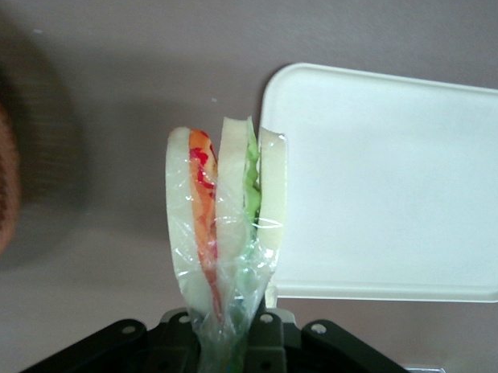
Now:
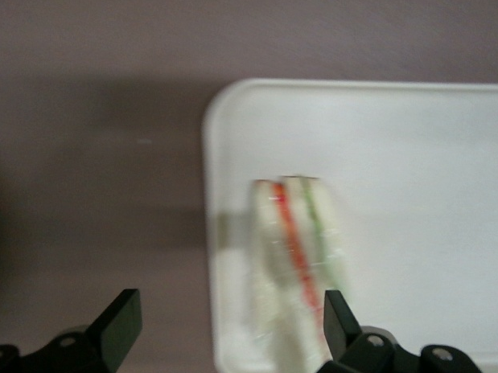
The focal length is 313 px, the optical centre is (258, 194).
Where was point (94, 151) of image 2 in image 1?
[174, 103]
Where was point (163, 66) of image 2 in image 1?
[237, 45]
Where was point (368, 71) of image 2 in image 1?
[379, 65]
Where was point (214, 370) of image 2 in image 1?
hidden
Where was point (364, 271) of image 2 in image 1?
[357, 214]
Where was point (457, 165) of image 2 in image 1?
[431, 140]
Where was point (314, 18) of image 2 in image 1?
[348, 23]
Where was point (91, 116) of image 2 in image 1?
[176, 77]
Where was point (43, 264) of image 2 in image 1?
[117, 190]
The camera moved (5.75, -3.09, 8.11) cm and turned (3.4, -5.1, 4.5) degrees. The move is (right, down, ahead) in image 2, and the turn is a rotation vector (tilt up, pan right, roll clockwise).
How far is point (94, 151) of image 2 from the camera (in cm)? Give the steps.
In image 1: (174, 103)
Lens distortion: small
Corrected for the turn = (174, 103) rotated by (-3.4, 5.1, -4.5) degrees = (198, 130)
Shift in x = 198 − 94 = 104 px
Pixels from centre = 198 − 258 = -60 px
Depth = (focal length × move right − pixels from centre × move ahead) / shift = (313 × 5.75 − (-60) × 8.11) / 104 = (1799.75 − (-486.6)) / 104 = 2286.35 / 104 = 22.0 cm
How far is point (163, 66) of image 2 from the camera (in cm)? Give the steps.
In image 1: (237, 45)
Lens distortion: small
Corrected for the turn = (237, 45) rotated by (-3.4, 5.1, -4.5) degrees = (254, 69)
Shift in x = 254 − 163 = 91 px
Pixels from centre = 254 − 258 = -4 px
Depth = (focal length × move right − pixels from centre × move ahead) / shift = (313 × 5.75 − (-4) × 8.11) / 91 = (1799.75 − (-32.44)) / 91 = 1832.19 / 91 = 20.1 cm
